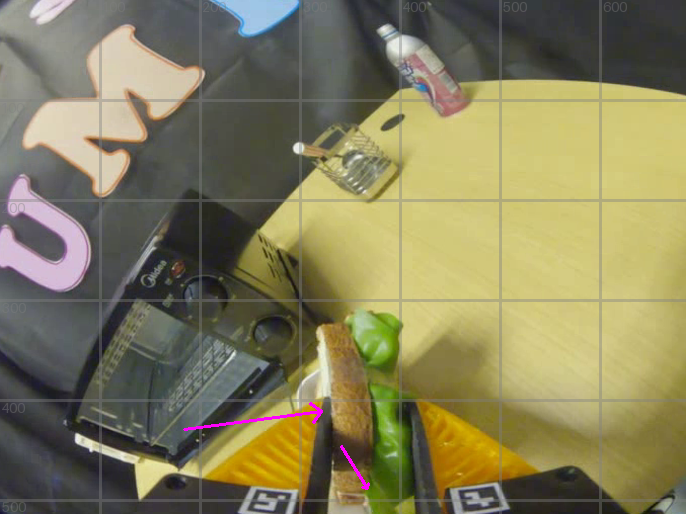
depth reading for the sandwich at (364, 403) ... 11.0 cm
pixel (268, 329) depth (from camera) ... 27.3 cm
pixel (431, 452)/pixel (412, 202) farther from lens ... Pixel (412, 202)
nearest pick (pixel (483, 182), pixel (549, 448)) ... Pixel (549, 448)
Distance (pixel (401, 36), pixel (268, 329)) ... 45.7 cm
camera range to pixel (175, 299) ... 23.8 cm
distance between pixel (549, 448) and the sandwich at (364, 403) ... 12.0 cm
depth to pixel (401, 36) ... 36.0 cm
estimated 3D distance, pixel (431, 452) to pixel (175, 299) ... 22.5 cm
